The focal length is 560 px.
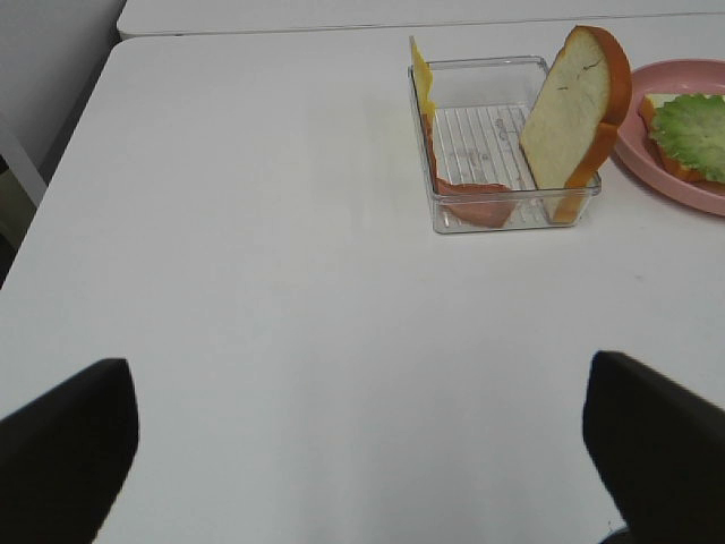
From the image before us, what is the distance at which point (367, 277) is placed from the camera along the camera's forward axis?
44.8 cm

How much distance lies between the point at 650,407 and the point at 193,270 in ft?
1.324

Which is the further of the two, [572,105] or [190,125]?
[190,125]

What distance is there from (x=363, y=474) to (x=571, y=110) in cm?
31.6

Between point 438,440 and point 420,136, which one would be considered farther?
point 420,136

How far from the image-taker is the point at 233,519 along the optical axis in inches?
13.13

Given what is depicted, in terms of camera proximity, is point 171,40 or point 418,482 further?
point 171,40

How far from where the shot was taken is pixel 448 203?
1.488 ft

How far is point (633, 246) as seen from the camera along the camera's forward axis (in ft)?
1.519

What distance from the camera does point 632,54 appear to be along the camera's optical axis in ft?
2.100

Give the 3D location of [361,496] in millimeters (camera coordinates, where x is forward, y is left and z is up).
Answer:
(340, -1, -151)

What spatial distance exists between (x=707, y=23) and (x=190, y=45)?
0.624 m

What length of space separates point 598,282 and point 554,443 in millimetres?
141

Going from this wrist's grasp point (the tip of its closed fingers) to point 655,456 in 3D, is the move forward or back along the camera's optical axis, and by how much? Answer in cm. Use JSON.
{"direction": "back", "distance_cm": 2.3}

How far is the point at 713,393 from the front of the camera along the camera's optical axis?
37.9 cm

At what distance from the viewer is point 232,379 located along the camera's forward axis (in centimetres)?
39.2

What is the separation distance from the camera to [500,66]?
1.878 ft

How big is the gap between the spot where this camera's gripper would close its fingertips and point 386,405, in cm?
26.8

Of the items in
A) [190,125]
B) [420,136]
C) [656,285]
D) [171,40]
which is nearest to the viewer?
[656,285]

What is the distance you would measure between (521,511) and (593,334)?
0.463ft

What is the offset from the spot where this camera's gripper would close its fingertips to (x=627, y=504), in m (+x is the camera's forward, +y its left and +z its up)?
(-0.014, -0.050, -0.017)

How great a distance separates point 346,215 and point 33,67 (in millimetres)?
368

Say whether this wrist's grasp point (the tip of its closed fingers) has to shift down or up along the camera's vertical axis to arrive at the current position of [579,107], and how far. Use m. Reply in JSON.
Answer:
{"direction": "up", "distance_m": 0.140}

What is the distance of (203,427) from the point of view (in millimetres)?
370

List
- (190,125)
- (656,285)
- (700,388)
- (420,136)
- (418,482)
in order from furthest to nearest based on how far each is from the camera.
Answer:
(190,125), (420,136), (656,285), (700,388), (418,482)

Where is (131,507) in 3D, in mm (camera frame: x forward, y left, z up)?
(339, 137, -156)

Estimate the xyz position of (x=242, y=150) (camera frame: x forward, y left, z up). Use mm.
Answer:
(551, 116, 95)
